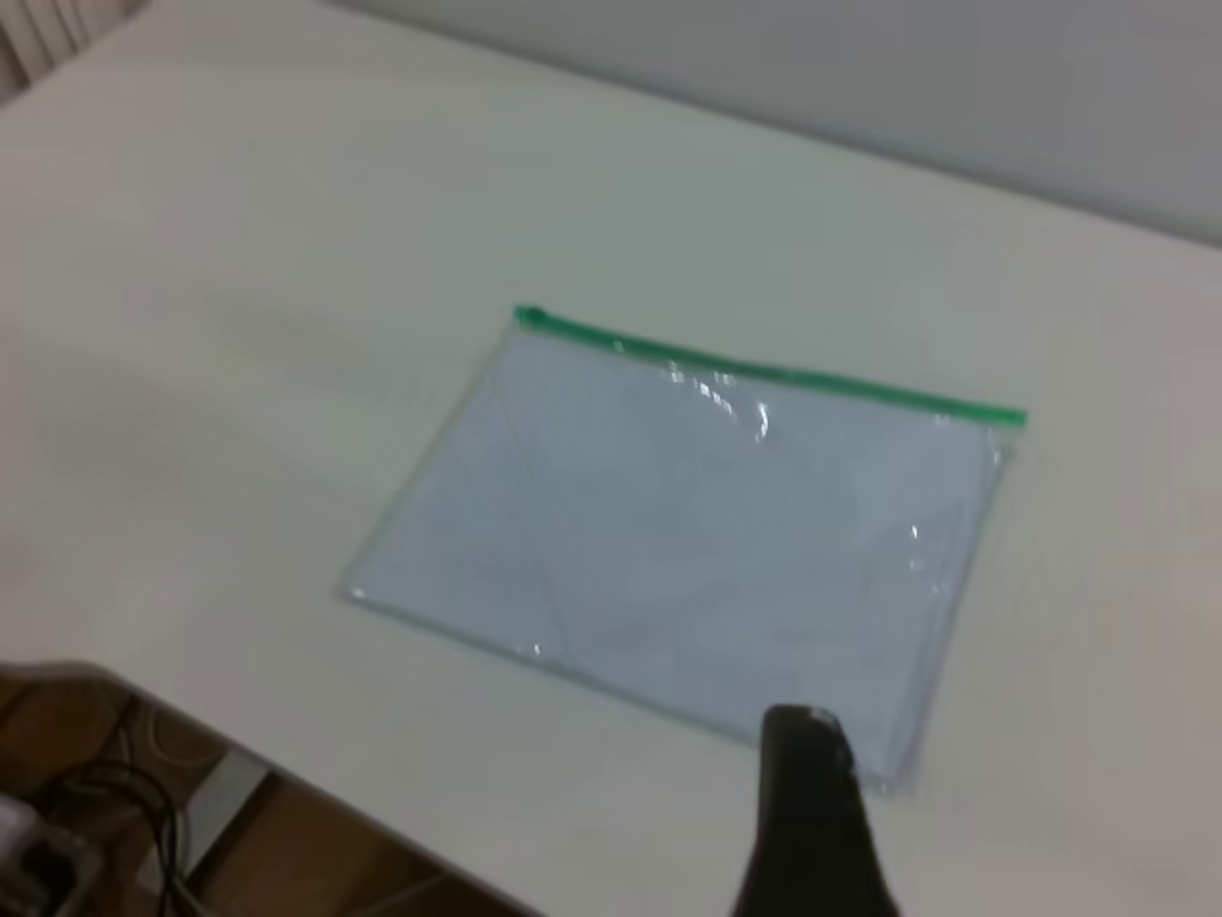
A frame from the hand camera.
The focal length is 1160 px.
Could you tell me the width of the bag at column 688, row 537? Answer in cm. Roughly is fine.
Approx. 31 centimeters.
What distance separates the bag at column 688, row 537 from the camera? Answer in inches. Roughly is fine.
Approx. 25 inches.
